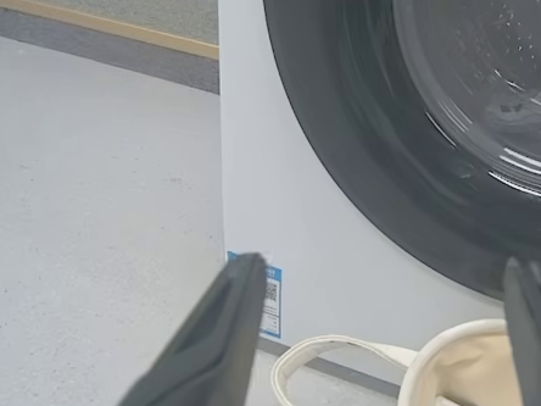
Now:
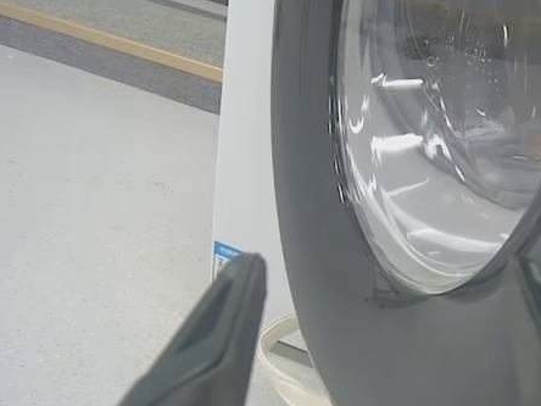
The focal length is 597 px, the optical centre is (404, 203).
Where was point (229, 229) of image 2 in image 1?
[241, 231]
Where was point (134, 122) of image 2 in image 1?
[148, 113]
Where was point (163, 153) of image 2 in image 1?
[179, 145]
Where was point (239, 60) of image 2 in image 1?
[231, 54]
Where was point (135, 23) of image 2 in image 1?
[144, 7]
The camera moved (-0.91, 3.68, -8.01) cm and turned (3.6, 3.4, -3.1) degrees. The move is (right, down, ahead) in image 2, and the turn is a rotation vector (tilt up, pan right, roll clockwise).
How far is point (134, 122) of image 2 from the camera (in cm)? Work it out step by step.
Same point in image 1: (148, 113)
Lens distortion: small
Without the rotation = (148, 113) rotated by (-3.6, -3.4, 3.1) degrees = (112, 134)
Parallax in x = 112 - 134 = -22 px
Pixels from centre = 112 - 404 = -292 px
Depth = (focal length * move right - pixels from centre * move ahead) / parallax = (597 * (-0.91) - (-292) * (-8.01)) / (-22) = (-543.27 - 2338.92) / (-22) = -2882.19 / (-22) = 131.0 cm
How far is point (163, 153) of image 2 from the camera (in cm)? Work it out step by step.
Same point in image 1: (179, 145)
Lens distortion: small
Without the rotation = (179, 145) rotated by (-3.6, -3.4, 3.1) degrees = (141, 168)
Parallax in x = 141 - 163 = -22 px
Pixels from centre = 141 - 404 = -263 px
Depth = (focal length * move right - pixels from centre * move ahead) / parallax = (597 * (-0.91) - (-263) * (-8.01)) / (-22) = (-543.27 - 2106.63) / (-22) = -2649.9 / (-22) = 120.5 cm
